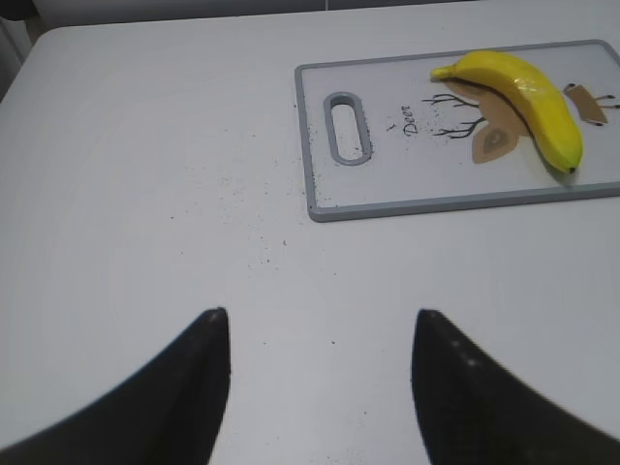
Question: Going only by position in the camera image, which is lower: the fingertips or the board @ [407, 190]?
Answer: The fingertips.

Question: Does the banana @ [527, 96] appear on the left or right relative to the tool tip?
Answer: Right.

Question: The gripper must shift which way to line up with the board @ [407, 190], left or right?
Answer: Right.

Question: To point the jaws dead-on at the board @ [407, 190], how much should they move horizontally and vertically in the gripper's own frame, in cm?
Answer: Right 8.2 cm / down 5.3 cm.

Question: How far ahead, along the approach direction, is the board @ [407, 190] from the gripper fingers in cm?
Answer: 30.9 cm.

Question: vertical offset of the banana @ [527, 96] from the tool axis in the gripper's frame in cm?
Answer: Up 2.2 cm.

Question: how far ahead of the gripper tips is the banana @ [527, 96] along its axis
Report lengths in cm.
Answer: 36.6 cm.

